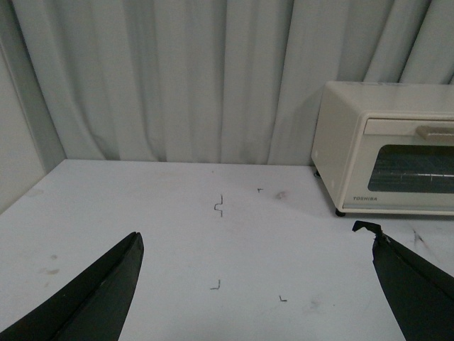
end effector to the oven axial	0.310 m
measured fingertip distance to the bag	not in this picture
